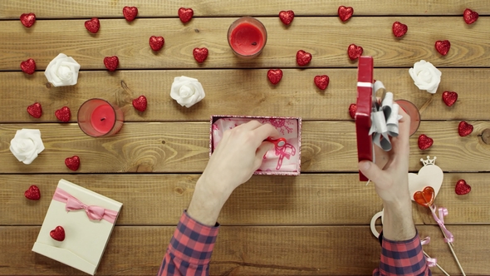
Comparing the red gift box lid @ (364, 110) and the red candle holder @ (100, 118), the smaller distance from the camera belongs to the red gift box lid.
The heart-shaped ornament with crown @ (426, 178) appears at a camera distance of nine hundred eighty-nine millimetres.
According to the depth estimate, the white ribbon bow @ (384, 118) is seven hundred twenty millimetres from the camera.
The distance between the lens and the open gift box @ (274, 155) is nine hundred sixty-five millimetres.
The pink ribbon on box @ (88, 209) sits nine hundred eighty-six millimetres from the camera.
